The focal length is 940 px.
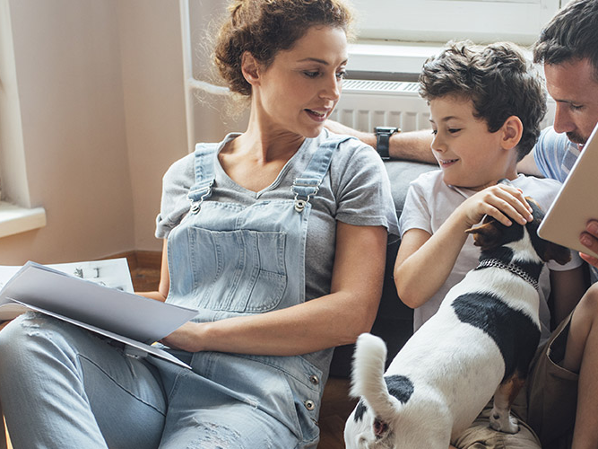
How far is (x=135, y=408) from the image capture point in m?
1.34

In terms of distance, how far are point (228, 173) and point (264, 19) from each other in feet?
0.88

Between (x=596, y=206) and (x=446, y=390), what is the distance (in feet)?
0.93

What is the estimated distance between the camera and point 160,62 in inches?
105

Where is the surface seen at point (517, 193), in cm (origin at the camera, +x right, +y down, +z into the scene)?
(30, -4, 128)

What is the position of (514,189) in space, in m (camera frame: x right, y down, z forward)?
(0.30, -0.05, 1.29)

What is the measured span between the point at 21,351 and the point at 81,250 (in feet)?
5.28

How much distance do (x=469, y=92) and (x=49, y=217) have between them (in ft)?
5.03

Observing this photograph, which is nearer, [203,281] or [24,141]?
[203,281]

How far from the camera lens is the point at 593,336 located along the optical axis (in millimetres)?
1272

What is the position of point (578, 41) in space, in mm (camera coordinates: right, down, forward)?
(405, -265, 1322)

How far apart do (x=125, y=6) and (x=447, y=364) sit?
5.98 ft

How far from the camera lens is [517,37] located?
241 centimetres

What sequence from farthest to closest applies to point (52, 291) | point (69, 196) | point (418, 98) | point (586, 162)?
point (69, 196) → point (418, 98) → point (52, 291) → point (586, 162)

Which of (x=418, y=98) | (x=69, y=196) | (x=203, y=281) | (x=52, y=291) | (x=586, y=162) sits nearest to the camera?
(x=586, y=162)

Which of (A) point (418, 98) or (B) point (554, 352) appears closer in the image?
(B) point (554, 352)

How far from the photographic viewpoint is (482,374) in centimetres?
116

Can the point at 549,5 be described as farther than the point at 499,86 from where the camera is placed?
Yes

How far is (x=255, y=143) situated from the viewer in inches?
64.0

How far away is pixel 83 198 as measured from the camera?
2727mm

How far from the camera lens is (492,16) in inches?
94.9

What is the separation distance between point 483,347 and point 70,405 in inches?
20.3

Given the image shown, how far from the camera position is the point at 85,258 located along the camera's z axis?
2797mm
